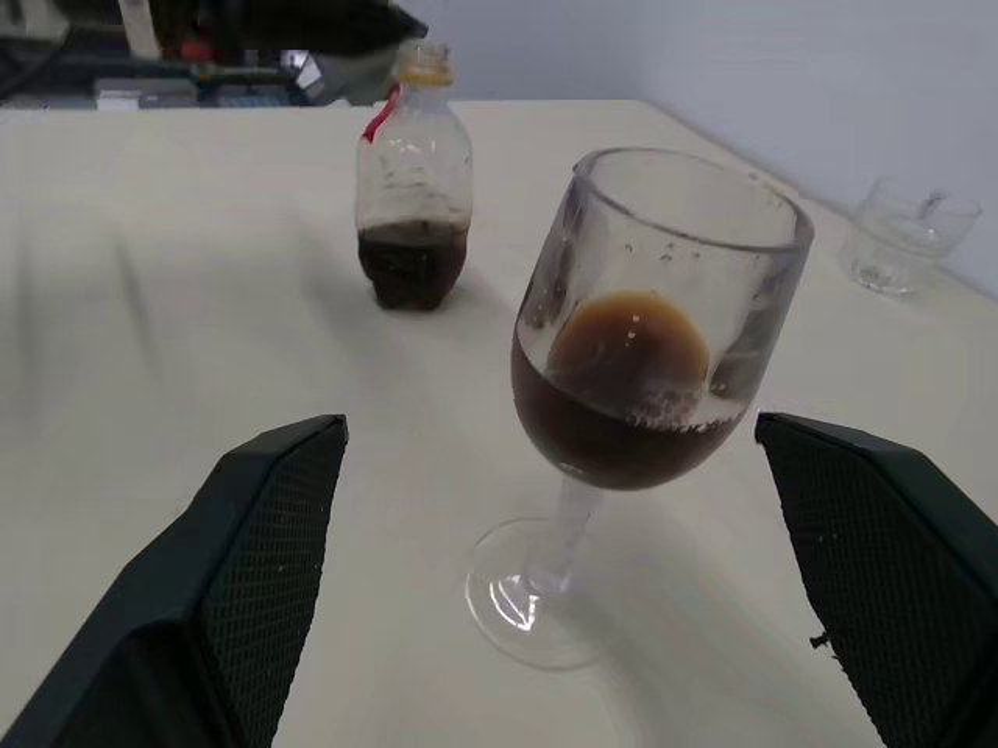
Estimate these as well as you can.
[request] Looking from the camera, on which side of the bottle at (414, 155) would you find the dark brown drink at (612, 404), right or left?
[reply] right
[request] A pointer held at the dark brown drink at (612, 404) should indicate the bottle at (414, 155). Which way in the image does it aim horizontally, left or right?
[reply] left
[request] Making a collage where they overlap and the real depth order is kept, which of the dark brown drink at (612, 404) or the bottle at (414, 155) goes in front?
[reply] the dark brown drink
